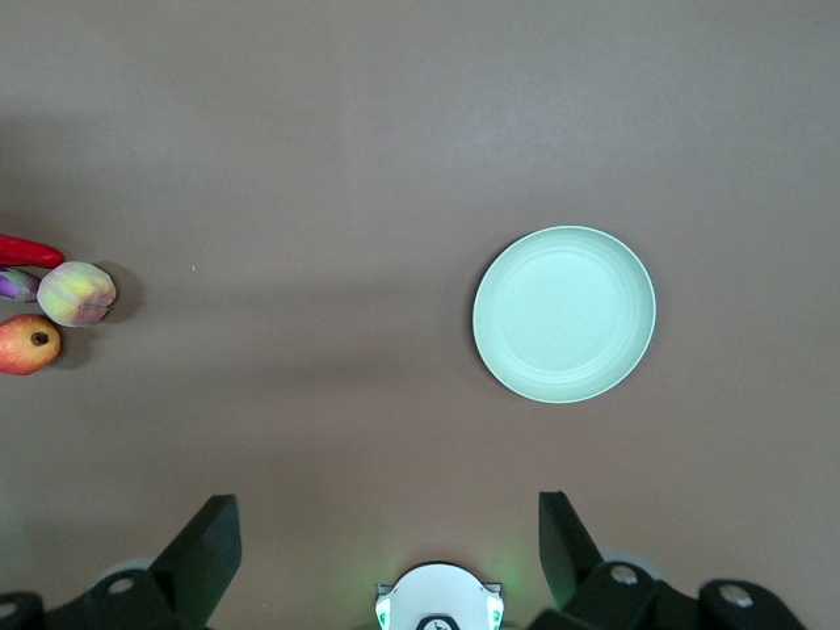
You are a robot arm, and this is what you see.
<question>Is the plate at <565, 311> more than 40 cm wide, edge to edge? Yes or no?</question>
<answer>no</answer>
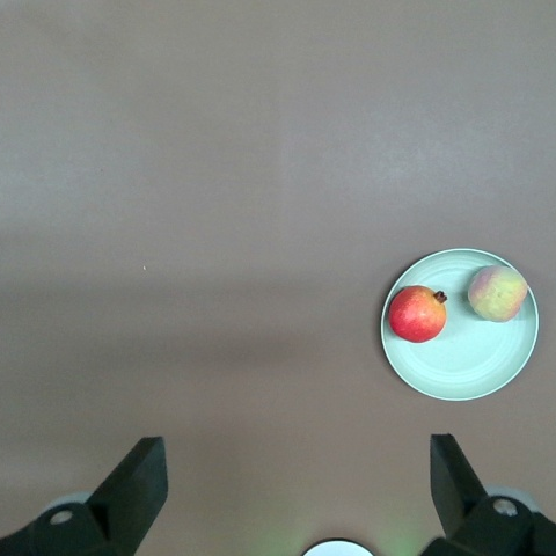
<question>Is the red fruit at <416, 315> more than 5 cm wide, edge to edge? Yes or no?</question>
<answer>yes</answer>
